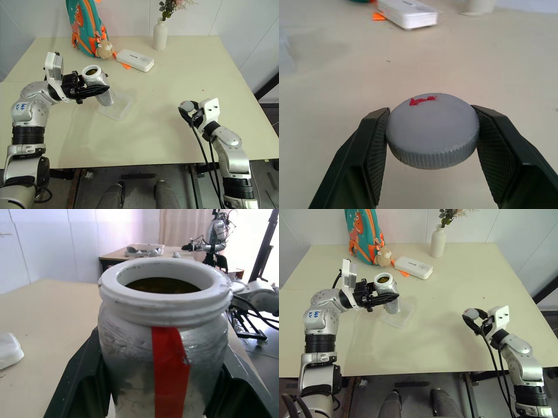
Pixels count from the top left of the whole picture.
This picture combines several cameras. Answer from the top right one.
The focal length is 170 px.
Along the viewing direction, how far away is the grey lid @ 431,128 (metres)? 0.079 metres
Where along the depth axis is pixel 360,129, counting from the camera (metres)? 0.071 metres
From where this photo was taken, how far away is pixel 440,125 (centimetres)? 8.0 centimetres
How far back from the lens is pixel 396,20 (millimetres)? 356 millimetres
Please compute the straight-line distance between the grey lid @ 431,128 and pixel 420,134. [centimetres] 0.6 centimetres
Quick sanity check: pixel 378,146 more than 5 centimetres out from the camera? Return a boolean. true
